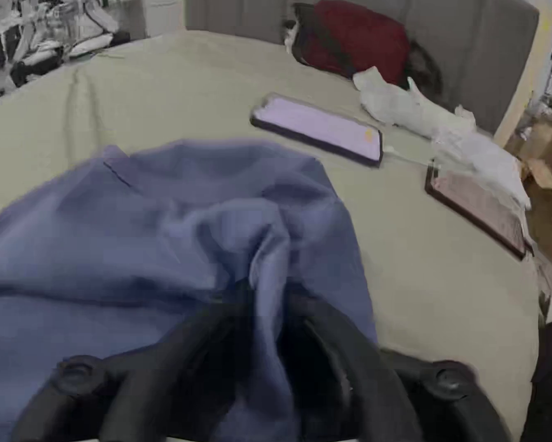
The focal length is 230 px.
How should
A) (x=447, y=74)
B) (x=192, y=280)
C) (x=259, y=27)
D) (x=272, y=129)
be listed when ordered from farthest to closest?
1. (x=259, y=27)
2. (x=447, y=74)
3. (x=272, y=129)
4. (x=192, y=280)

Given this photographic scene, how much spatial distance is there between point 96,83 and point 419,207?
462mm

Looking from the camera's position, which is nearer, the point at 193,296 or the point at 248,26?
the point at 193,296

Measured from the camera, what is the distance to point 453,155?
26.9 cm

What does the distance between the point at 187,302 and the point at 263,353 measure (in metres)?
0.05

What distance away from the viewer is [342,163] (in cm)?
21.4

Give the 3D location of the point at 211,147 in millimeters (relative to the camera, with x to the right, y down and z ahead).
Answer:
(-46, -52, 159)

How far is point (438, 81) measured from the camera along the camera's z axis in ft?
1.26

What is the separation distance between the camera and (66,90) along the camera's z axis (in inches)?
8.97

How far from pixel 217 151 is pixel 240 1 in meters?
0.70

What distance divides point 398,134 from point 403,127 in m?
0.03

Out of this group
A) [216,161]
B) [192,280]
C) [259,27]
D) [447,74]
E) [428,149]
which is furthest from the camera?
[259,27]

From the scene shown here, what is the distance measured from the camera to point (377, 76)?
1.099 feet

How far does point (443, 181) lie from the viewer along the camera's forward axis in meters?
0.22

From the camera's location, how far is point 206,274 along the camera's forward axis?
0.364 feet

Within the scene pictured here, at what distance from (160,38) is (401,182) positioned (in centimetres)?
67.2

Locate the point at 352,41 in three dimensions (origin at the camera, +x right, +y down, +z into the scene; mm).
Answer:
(160, -346, 354)

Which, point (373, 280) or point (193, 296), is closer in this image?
point (193, 296)

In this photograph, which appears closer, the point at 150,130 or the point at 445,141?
the point at 150,130

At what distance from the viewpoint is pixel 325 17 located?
34.3cm

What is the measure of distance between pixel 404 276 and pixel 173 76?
14.50 inches

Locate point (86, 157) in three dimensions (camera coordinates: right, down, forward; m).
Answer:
(-0.168, -0.050, 0.156)

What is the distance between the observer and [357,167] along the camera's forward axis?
214 mm
